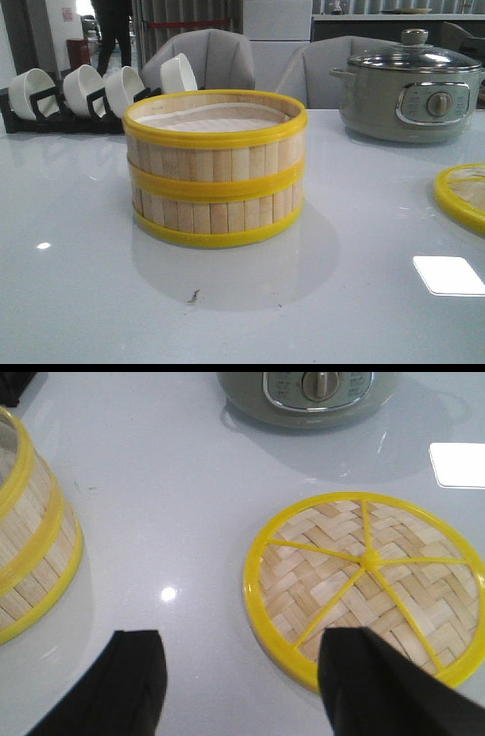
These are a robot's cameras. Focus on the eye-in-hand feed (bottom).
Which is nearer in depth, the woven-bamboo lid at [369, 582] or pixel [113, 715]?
Pixel [113, 715]

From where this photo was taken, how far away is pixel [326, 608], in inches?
About 13.6 in

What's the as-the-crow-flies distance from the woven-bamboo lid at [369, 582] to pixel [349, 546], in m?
About 0.042 m

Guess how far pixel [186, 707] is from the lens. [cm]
About 33.2 cm

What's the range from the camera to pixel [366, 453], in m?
About 0.508 m

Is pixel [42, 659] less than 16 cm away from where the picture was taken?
No

